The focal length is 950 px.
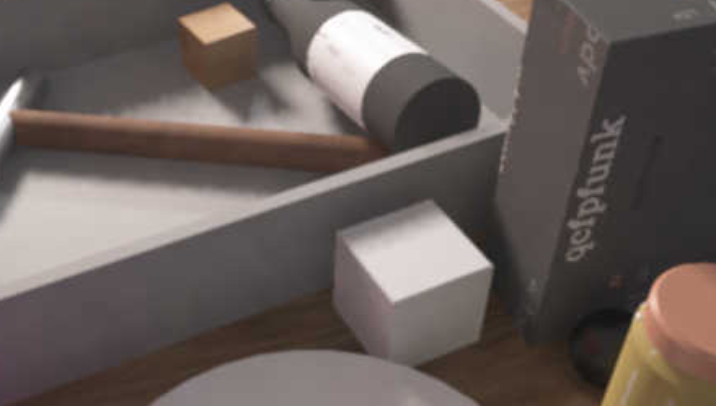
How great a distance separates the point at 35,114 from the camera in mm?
626

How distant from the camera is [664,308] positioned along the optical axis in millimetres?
390

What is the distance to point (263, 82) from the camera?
709 mm

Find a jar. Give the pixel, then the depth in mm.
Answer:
(689, 390), 384 mm

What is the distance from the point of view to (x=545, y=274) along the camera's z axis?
0.495 m

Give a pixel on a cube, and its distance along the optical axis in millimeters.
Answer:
(410,284), 480 millimeters

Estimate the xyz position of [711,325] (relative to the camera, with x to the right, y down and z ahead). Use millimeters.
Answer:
(137, 48, 385)

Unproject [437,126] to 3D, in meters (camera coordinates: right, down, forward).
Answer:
(0.046, -0.045, 0.575)

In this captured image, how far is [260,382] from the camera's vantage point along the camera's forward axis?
1.590ft

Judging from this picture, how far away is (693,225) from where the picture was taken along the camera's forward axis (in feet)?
1.668

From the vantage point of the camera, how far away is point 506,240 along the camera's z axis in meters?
0.530

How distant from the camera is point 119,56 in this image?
2.392 feet
